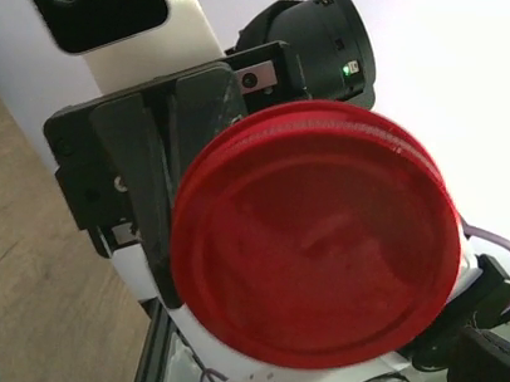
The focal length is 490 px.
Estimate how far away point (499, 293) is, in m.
0.381
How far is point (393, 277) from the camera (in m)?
0.104
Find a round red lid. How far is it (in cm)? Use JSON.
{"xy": [317, 240], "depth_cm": 10.5}
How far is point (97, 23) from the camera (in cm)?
16.6
